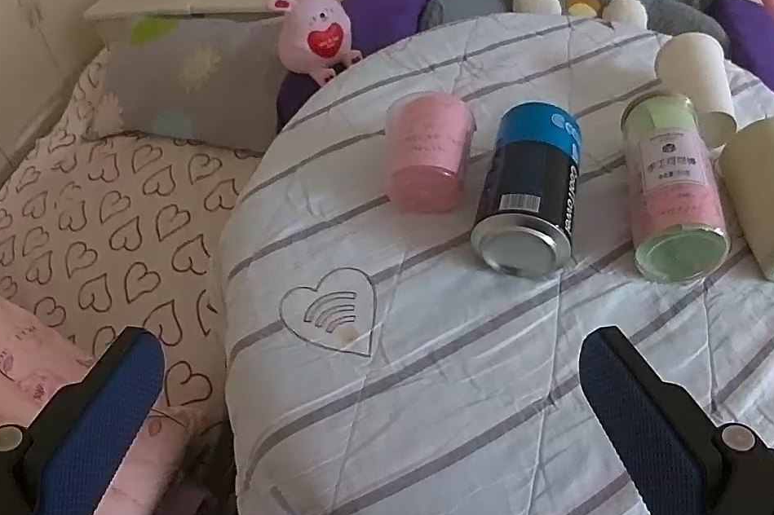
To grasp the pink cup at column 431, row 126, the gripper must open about six centimetres.
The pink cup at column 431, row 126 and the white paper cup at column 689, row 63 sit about twenty-four centimetres from each other.
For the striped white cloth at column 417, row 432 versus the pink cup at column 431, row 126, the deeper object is the pink cup.
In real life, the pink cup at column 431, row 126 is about nine centimetres long.
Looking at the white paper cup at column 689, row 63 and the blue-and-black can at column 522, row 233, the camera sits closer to the blue-and-black can.
